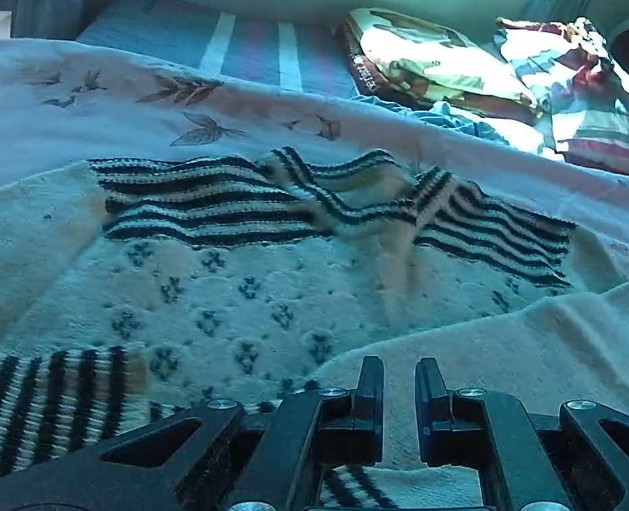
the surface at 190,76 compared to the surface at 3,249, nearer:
the surface at 3,249
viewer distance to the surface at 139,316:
189 millimetres
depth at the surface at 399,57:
1205 millimetres
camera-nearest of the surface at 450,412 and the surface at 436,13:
the surface at 450,412
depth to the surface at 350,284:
240 millimetres
